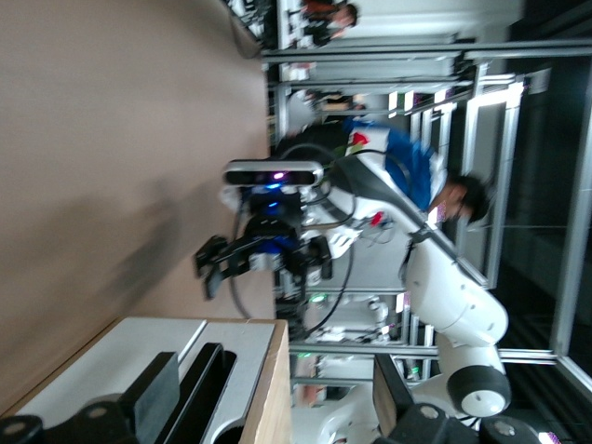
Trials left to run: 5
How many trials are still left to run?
5 trials
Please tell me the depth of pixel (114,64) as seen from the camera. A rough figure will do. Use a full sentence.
In this image, the depth of pixel (114,64) is roughly 434 millimetres.
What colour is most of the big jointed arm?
It is mostly white, with some dark grey parts.
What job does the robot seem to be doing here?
The exact task isn't clear, but the arms seem to be set up to handle something at a work surface.
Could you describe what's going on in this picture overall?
The view is turned on its side and shows a robot arm with a camera and a dark gripper beside a plain tan surface. Behind it are metal frames, people and more equipment in what looks like a lab or workshop. Part of another gripper shows along the bottom edge.
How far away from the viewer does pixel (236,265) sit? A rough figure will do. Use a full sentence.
Pixel (236,265) has a depth from the camera of 500 millimetres.
